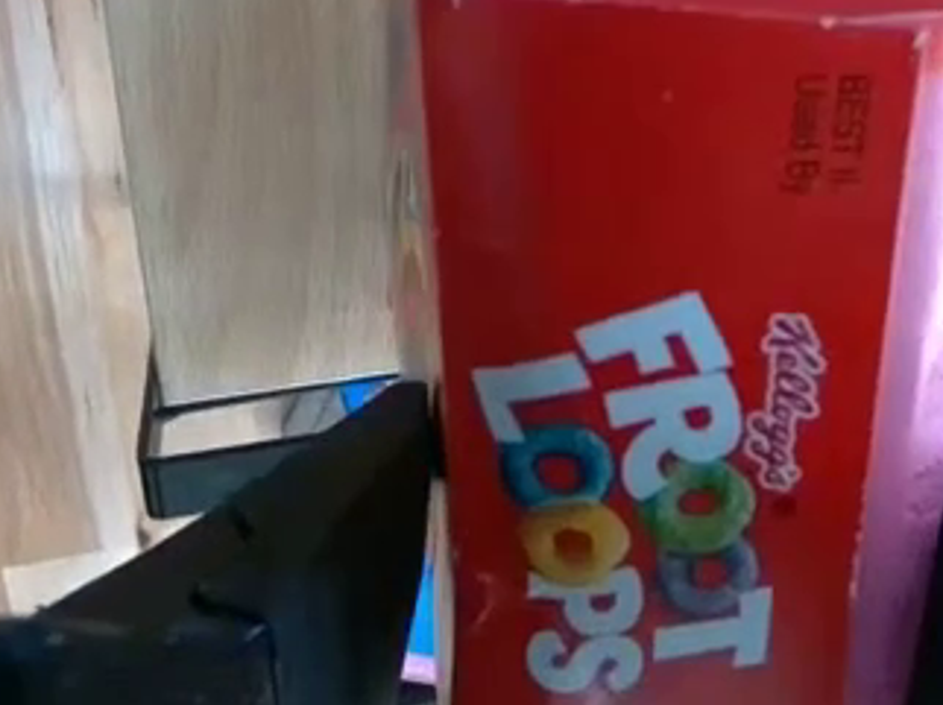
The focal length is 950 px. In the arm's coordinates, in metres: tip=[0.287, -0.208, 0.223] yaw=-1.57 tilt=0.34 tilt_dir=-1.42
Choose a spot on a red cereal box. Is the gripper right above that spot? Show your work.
Red cereal box: at (718, 314)
Going straight down, the gripper lands at: (624, 415)
Error right in the image ~ -0.010 m (measured in the arm's xy plane; from this camera angle, the point appears right of the landing spot)
Error up in the image ~ 0.027 m
Image right, in the arm's axes = (cos(yaw), sin(yaw)) = (cos(-1.57), sin(-1.57)) = (0.001, -1.000)
Image up, in the arm's axes = (-sin(yaw), cos(yaw)) = (1.000, 0.001)
Move = error right * image right + error up * image up = -0.010 * (0.001, -1.000) + 0.027 * (1.000, 0.001) = (0.027, 0.010) m
Target = tip + move = (0.287, -0.208) + (0.027, 0.010) = (0.314, -0.198) m
Length of the move = sqrt(0.027**2 + 0.010**2) = 0.029 m
Lined up (within 0.02 m)? 0.029 >= 0.02, so no
